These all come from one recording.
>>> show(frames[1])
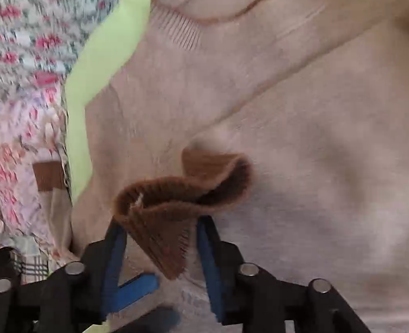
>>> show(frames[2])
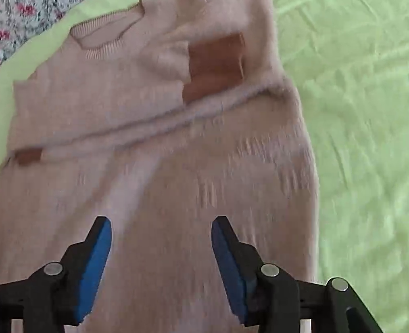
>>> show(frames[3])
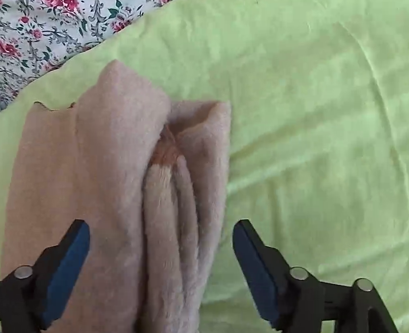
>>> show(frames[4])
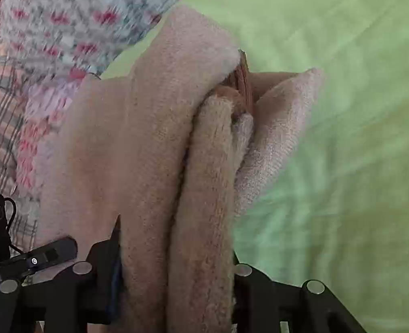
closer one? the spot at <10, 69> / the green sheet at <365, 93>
The green sheet at <365, 93>.
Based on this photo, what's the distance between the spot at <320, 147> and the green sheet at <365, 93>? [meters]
0.053 meters.
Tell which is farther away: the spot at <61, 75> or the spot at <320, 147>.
The spot at <61, 75>.
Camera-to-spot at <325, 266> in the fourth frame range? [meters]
0.140 meters.
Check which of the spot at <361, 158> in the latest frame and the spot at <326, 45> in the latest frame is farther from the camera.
The spot at <326, 45> in the latest frame.
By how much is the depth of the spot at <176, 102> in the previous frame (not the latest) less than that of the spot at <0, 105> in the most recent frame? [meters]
0.330 meters.
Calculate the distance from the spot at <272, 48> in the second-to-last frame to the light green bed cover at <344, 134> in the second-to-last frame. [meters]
0.088 meters.
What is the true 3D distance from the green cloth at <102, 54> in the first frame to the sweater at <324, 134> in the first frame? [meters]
0.304 meters.
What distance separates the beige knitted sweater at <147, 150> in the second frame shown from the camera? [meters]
0.255 meters.
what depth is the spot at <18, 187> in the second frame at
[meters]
0.295 meters.
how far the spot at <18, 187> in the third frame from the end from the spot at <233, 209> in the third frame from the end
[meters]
0.315 meters.
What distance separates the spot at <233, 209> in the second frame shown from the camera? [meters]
0.187 meters.
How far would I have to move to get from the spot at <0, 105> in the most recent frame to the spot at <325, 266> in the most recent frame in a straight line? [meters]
0.788 meters.
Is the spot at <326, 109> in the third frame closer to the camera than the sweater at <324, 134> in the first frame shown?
No.
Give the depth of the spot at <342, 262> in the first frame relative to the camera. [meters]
0.098 meters.
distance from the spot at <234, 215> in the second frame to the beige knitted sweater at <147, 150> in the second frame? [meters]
0.121 meters.
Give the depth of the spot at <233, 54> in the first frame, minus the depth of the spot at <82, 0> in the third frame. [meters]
-0.086 meters.
